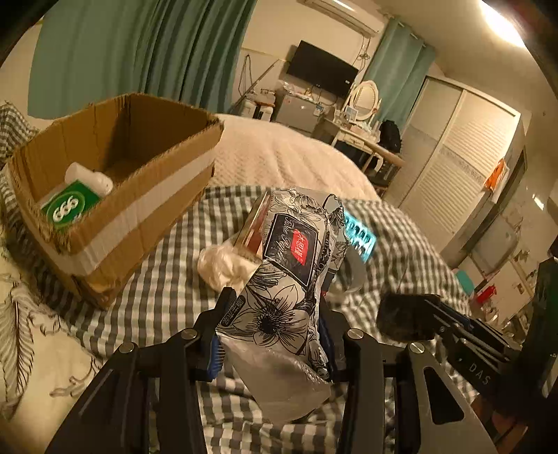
please estimate depth for the cardboard box at 146,210
approx. 18.7 cm

please estimate depth for the surface at 144,245
approx. 21.2 cm

please estimate depth for the surface at 141,204
approx. 17.2 cm

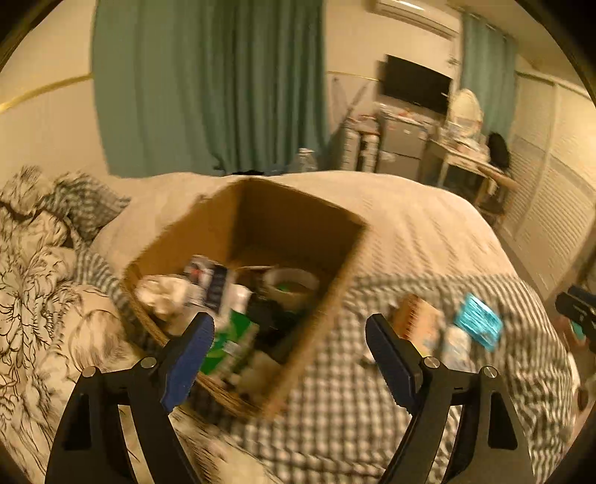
please estimate depth for the surface at 200,162
approx. 156.8 cm

please estimate depth for the surface at 368,223
approx. 29.6 cm

please estimate depth for the surface at 320,166
approx. 214.3 cm

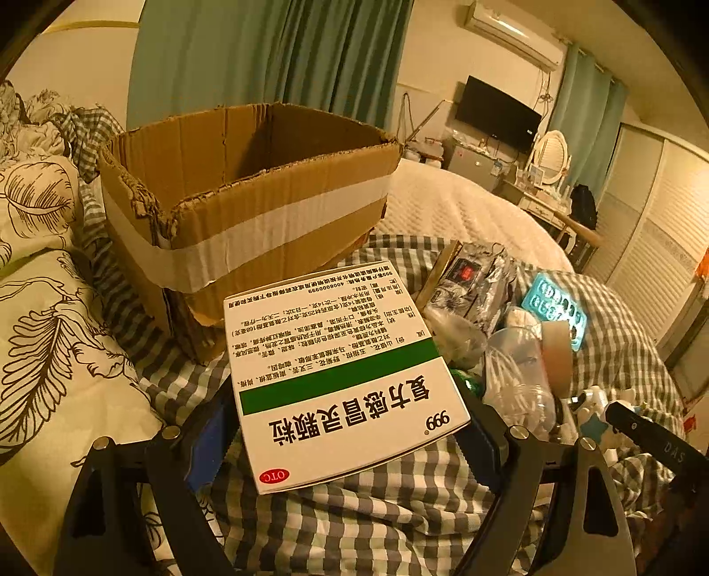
please estimate depth for the surface at 460,432
approx. 8.4 cm

please estimate depth for the open cardboard box at 248,190
approx. 12.3 cm

please estimate depth for the surface at 299,420
approx. 7.7 cm

